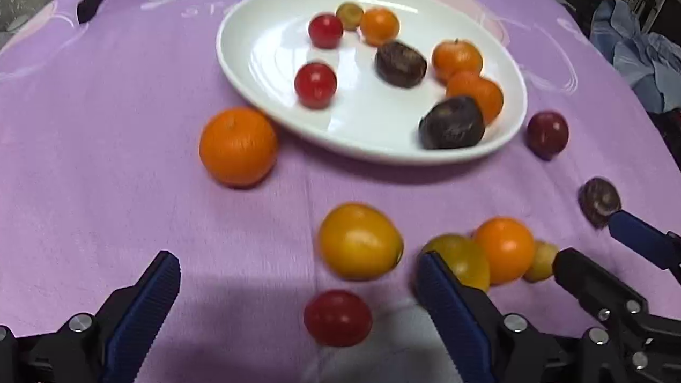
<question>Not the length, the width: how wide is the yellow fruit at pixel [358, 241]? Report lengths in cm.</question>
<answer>4.1 centimetres</answer>
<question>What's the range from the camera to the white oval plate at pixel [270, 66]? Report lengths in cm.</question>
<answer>25.3 centimetres</answer>
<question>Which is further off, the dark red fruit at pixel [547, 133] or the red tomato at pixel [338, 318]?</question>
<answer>the dark red fruit</answer>
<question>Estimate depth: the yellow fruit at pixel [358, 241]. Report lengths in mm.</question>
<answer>144 millimetres</answer>
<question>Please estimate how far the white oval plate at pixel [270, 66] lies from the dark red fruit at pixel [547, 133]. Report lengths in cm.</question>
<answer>22.9 centimetres</answer>
